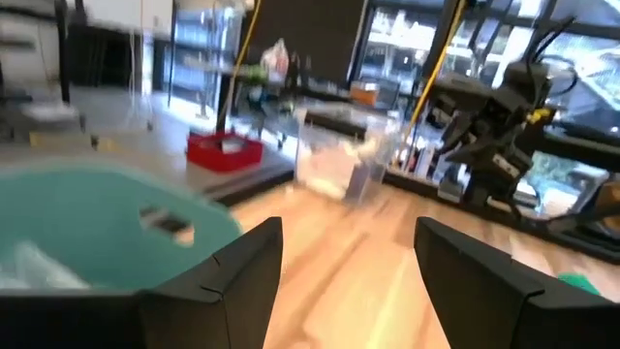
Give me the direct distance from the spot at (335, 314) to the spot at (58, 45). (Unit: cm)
Roughly 360.8cm

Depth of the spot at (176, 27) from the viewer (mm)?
Roughly 4189mm

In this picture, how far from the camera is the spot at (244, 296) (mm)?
Roughly 68mm

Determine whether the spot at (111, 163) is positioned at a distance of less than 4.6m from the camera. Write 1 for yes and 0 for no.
1

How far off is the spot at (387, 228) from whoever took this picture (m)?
Roughly 0.549m

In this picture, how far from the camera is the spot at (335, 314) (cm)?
Roughly 31.8cm

